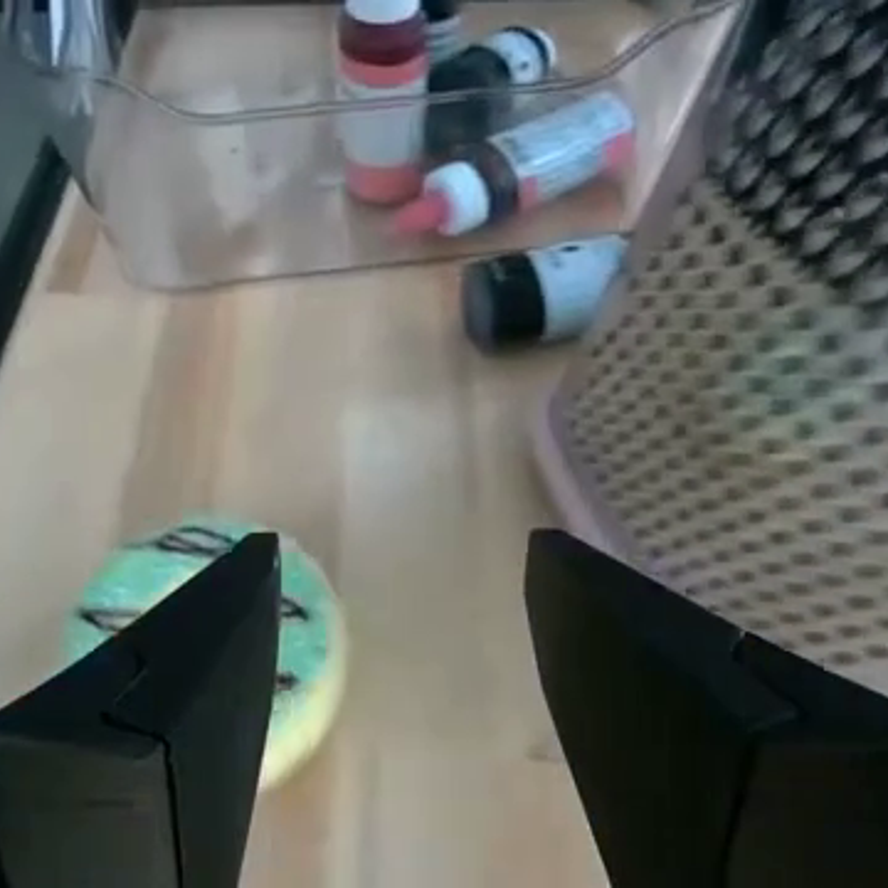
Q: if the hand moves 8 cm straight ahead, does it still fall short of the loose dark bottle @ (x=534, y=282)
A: Yep.
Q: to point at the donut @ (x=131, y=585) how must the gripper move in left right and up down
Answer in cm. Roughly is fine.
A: 7 left, 6 down
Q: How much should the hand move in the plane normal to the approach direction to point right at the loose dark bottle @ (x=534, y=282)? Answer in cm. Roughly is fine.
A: 6 right, 1 up
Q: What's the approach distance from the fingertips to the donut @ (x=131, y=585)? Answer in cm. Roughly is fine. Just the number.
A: 10
